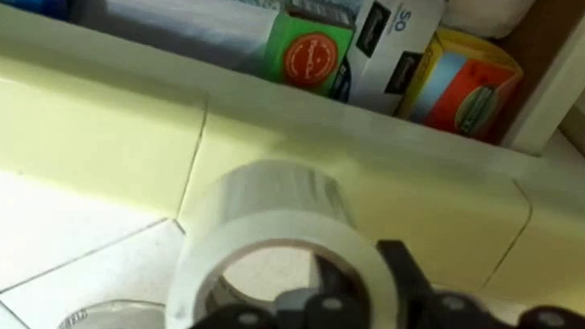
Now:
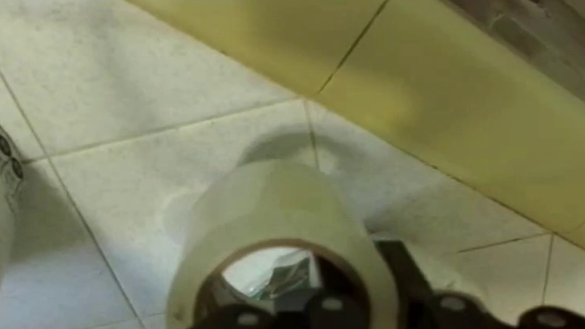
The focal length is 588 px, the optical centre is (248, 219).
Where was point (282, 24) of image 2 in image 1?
[444, 253]
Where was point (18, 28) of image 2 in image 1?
[255, 285]
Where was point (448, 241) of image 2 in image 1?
out of view
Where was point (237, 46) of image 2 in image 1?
hidden
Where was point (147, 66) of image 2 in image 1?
hidden
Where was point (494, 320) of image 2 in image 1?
on the gripper
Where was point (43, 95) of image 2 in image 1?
hidden
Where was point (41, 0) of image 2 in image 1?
[270, 267]
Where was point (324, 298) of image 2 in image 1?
on the gripper
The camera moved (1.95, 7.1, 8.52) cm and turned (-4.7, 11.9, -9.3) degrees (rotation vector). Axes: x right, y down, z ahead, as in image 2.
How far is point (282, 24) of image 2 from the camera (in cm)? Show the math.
Match in image 1: (444, 253)
Lens distortion: small
With the camera's turn undone = (444, 253) rotated by (4.7, -11.9, 9.3) degrees = (312, 224)
Parallax in y = 224 - 24 = 200 px
Pixels from centre = 224 - 219 = 5 px
Depth = (focal length * move down - pixels from centre * move ahead) / parallax = (588 * 7.1 - 5 * 8.52) / 200 = (4174.8 - 42.6) / 200 = 4132.2 / 200 = 20.7 cm
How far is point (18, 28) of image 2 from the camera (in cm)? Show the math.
Match in image 1: (255, 285)
Lens distortion: small
With the camera's turn undone = (255, 285) rotated by (4.7, -11.9, 9.3) degrees = (125, 228)
Parallax in y = 228 - 28 = 200 px
Pixels from centre = 228 - 219 = 9 px
Depth = (focal length * move down - pixels from centre * move ahead) / parallax = (588 * 7.1 - 9 * 8.52) / 200 = (4174.8 - 76.68) / 200 = 4098.12 / 200 = 20.5 cm
